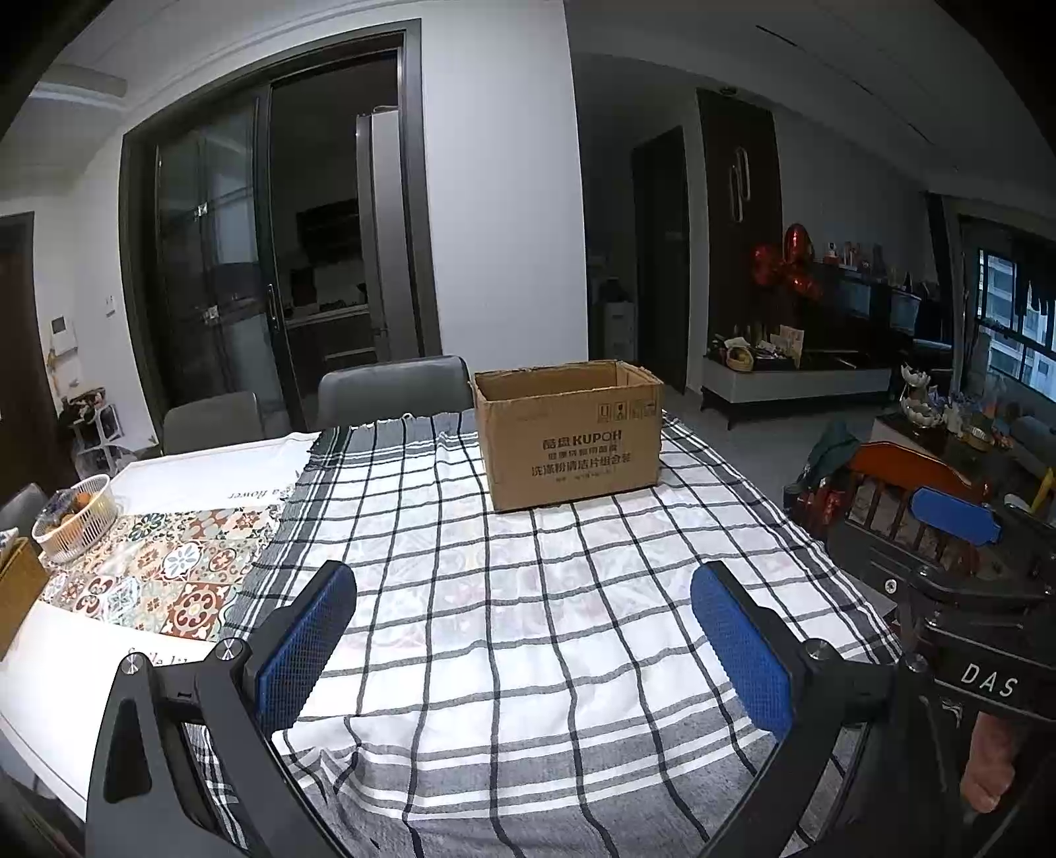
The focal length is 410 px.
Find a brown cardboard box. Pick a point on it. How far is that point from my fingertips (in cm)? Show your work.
Where the fingertips would meet: pixel (522, 555), depth ≈ 13.1 cm
Brown cardboard box: pixel (573, 430), depth ≈ 49.8 cm
Forward = object depth − fingertip depth = 49.8 − 13.1 = 36.7 cm
Right of the fingertips ≈ 6.3 cm
Down from the fingertips ≈ -5.8 cm
Distance = √(forward² + right² + down²) = √(36.7² + 6.3² + (-5.8)²) = 37.7 cm
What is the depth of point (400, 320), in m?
1.628
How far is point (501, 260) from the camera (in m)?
1.445
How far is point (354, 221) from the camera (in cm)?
301.1
